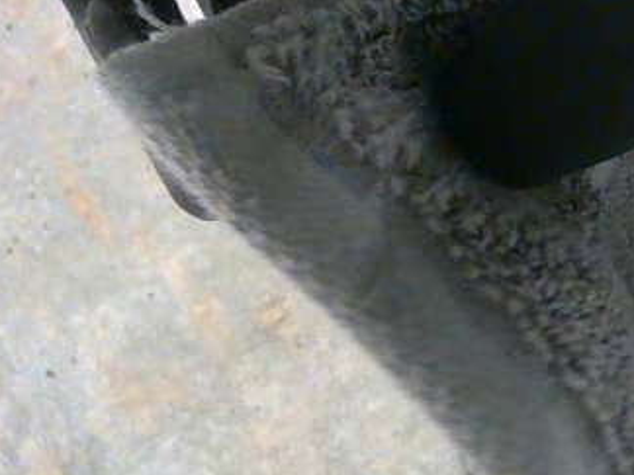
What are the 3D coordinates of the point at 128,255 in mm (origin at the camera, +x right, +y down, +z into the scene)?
(-169, 15, 731)

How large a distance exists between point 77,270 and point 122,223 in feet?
0.188

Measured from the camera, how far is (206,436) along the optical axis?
2.332ft

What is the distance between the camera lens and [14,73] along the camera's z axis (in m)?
0.753

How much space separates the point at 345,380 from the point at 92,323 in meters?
0.232

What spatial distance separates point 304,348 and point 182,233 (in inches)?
6.07

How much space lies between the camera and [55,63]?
29.61 inches

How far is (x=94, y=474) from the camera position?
28.07 inches

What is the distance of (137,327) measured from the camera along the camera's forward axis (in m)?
0.724

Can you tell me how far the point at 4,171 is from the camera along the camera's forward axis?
2.443ft

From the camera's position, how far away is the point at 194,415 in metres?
0.713

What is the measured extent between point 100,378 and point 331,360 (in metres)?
0.205

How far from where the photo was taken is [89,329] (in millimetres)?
727

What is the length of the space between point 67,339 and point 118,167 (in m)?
0.161

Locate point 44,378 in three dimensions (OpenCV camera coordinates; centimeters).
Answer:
(-23.9, 12.4, 72.4)

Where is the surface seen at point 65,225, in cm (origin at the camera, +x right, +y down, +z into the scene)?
(-22.6, -1.2, 73.7)

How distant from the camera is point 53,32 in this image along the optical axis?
2.472ft
